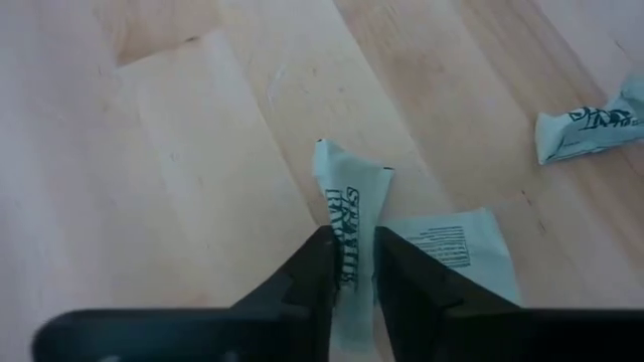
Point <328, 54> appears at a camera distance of 12.7 centimetres.
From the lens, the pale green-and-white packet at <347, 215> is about 10.5 centimetres away.
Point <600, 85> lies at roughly 12.6 centimetres from the camera.
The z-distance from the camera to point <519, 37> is 13.0 centimetres.
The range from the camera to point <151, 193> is 11.4 centimetres.
